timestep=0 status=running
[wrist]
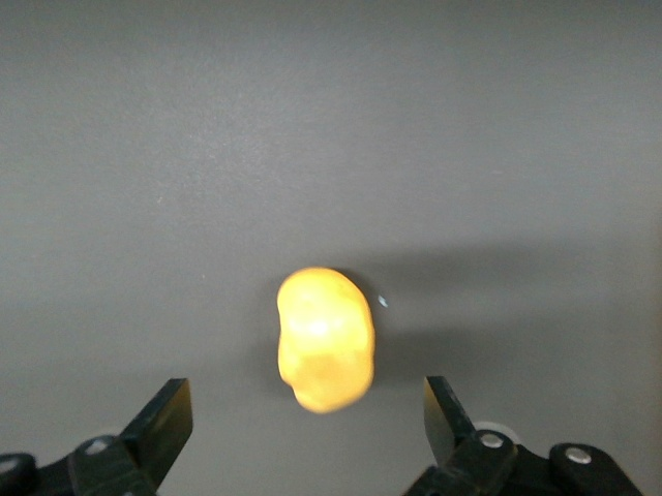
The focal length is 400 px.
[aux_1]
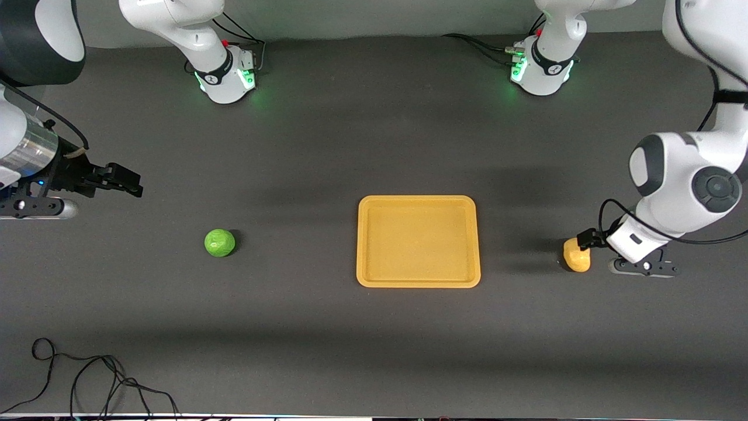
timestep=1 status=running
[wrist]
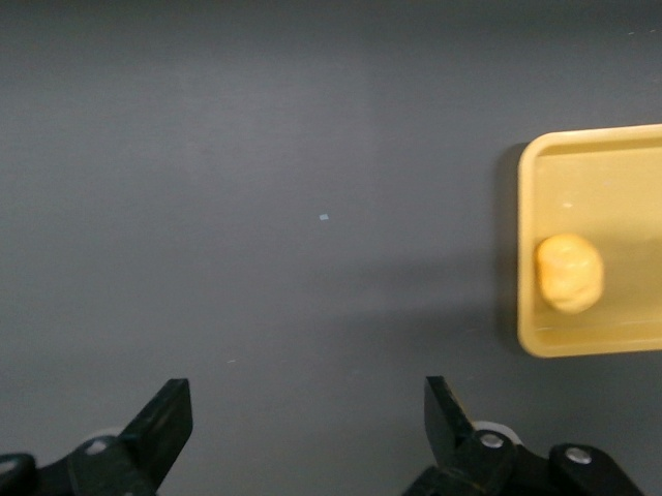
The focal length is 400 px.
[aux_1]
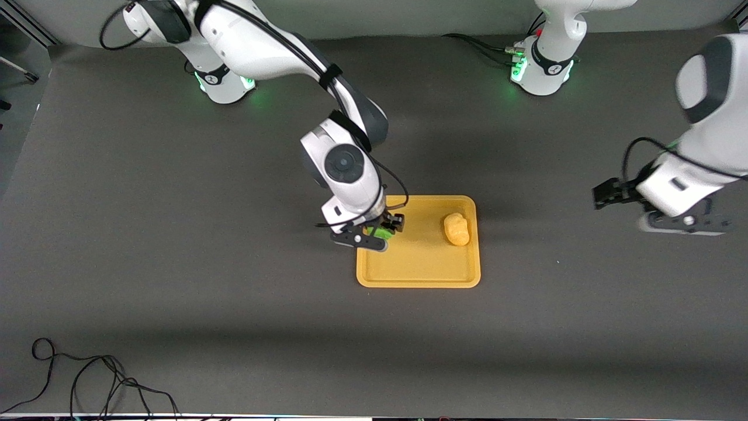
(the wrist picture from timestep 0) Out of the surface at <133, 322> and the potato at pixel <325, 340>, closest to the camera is the potato at pixel <325, 340>.
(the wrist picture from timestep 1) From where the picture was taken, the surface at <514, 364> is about 50.3 cm away.
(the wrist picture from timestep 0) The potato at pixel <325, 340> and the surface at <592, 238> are 20.0 cm apart.
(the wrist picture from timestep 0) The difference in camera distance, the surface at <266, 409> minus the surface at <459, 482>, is 21.5 cm.
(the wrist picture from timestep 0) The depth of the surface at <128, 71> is 27.0 cm.
